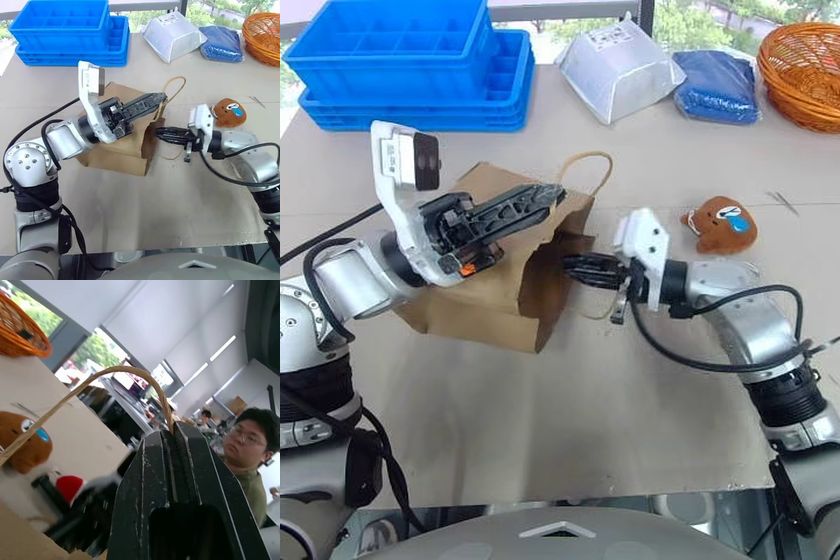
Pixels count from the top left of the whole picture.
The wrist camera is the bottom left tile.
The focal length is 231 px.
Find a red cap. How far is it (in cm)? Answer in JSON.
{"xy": [71, 487], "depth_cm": 31.0}
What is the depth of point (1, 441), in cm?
27.9
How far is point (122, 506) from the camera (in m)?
0.058
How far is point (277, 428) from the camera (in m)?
0.812
